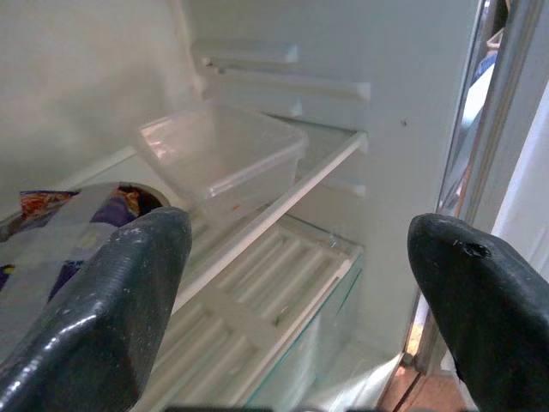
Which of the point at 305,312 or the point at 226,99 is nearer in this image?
the point at 305,312

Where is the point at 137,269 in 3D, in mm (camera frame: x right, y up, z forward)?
(-27, -12, 67)

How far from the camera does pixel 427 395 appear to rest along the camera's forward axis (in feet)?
2.017

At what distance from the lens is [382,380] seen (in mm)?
582

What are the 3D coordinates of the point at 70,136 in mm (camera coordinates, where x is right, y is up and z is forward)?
(-233, 81, 393)

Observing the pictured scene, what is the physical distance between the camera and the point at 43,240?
0.253m

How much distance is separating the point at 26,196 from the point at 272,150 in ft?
0.716

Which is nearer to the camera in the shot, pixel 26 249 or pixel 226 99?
pixel 26 249

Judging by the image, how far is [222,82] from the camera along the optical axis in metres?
0.473

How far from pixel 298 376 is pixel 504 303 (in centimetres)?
47.6

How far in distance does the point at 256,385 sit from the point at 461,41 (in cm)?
37.3

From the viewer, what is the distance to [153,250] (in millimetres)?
75

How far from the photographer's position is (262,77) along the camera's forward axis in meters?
0.427

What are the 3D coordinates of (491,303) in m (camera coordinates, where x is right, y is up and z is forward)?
(0.041, -0.018, 0.066)

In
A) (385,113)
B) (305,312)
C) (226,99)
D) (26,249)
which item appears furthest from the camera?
(226,99)

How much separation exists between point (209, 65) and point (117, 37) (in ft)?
0.385

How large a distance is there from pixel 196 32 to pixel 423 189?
34.7 cm

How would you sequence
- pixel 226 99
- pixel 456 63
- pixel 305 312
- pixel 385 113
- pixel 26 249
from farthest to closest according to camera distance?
1. pixel 226 99
2. pixel 305 312
3. pixel 385 113
4. pixel 456 63
5. pixel 26 249

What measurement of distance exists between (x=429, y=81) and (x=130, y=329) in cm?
33.1

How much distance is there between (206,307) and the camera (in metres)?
0.425

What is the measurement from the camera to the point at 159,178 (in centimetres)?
28.5

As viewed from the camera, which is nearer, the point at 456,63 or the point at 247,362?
the point at 456,63

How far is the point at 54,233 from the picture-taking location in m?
0.258
